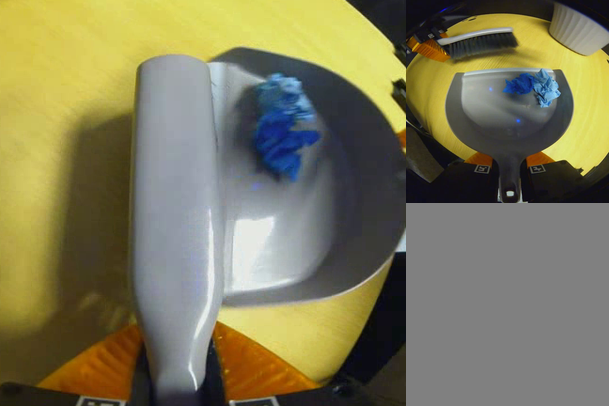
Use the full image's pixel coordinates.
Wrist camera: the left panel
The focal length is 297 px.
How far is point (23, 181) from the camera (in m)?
0.163
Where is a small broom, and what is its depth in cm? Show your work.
Location: (174, 202)
Opposite edges: (133, 288), (222, 288)
Apparent size = 222 - 133 = 89 px
Actual size ~ 3.0 cm
Distance from the camera = focal length * actual size / apparent size = 297 * 3.0 / 89 = 10.0 cm
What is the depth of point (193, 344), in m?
0.088
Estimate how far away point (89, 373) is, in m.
0.082
